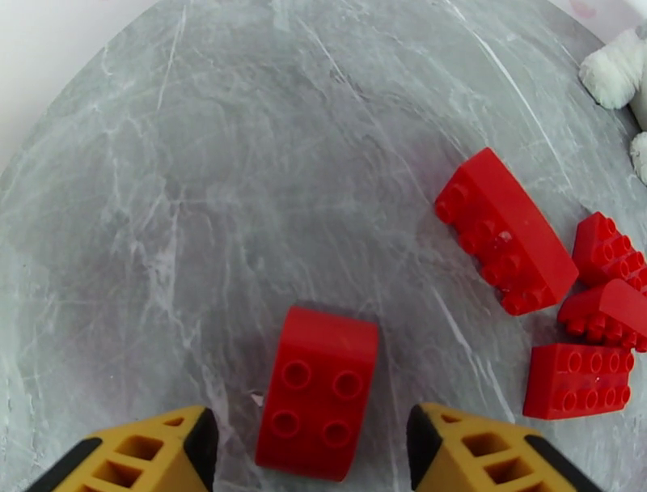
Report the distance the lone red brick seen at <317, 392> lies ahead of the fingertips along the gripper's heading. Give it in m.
~0.011 metres
